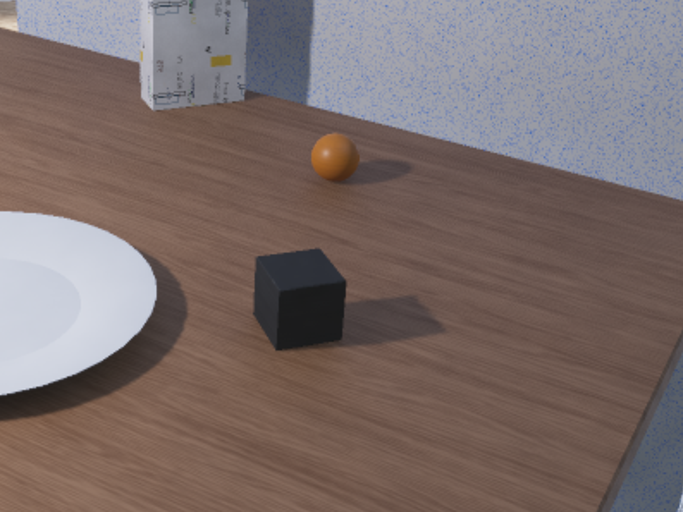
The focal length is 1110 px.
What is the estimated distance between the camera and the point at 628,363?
713mm

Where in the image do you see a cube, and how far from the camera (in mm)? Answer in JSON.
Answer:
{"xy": [298, 299], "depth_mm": 682}

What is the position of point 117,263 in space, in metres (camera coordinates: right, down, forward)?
(-0.152, 0.005, 0.750)

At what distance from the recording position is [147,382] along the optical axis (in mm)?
656

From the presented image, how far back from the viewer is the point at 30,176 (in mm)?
889

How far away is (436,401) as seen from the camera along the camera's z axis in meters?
0.661

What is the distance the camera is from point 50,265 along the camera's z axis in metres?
0.757

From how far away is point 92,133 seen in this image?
0.975 meters

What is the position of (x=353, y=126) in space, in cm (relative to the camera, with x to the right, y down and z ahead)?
(1.1, -12.1, 103.2)

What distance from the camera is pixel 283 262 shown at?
70.4cm

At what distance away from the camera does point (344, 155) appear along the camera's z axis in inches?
35.34

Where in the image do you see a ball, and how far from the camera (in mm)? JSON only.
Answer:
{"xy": [334, 157], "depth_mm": 896}

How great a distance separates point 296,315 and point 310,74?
487 millimetres

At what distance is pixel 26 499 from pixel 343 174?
424 mm
